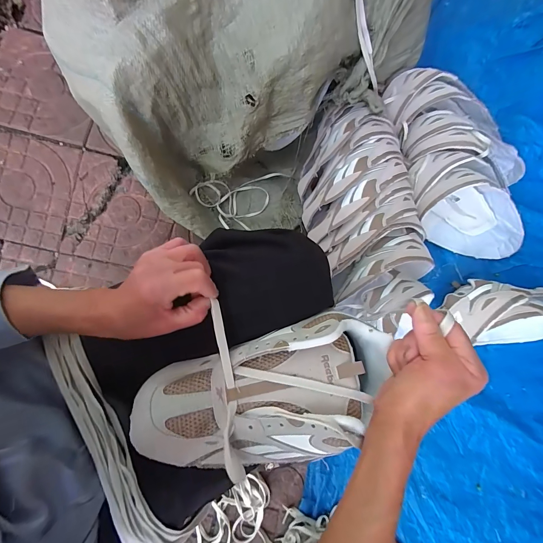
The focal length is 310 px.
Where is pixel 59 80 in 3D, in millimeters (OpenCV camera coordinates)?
(-519, -469, 761)

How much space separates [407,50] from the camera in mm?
616

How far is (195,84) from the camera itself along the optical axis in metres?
0.52

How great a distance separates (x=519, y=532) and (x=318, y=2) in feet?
3.23

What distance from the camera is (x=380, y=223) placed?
1.924 feet

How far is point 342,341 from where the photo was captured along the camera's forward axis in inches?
11.76

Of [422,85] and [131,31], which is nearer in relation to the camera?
[131,31]

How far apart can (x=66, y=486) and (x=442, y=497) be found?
0.67 metres

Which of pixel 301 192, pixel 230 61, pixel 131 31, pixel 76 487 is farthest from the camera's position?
pixel 301 192

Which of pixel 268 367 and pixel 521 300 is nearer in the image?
pixel 268 367

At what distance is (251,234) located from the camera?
1.100ft

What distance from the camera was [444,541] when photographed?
59.2cm

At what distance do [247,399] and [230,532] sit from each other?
51.9 cm

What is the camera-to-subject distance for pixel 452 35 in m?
0.81

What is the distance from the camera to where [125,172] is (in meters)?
0.76

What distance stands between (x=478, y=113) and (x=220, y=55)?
549 millimetres

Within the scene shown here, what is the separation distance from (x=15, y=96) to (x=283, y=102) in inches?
26.96

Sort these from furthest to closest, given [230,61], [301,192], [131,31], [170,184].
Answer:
[301,192] → [170,184] → [230,61] → [131,31]

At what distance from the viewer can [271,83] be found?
50.3 cm

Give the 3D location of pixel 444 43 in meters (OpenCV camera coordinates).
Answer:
(0.446, -0.589, 0.801)

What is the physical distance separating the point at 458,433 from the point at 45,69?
1.25 m

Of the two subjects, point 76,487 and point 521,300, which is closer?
point 76,487

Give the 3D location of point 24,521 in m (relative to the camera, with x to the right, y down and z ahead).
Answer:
(-0.192, 0.195, 0.242)
